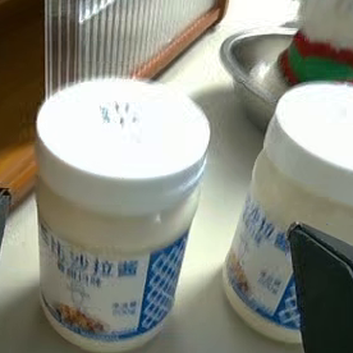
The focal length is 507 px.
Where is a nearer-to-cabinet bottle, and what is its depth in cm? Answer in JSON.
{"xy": [119, 212], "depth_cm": 15.3}
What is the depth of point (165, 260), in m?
0.173
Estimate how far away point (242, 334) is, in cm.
21.1
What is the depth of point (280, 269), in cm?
18.8
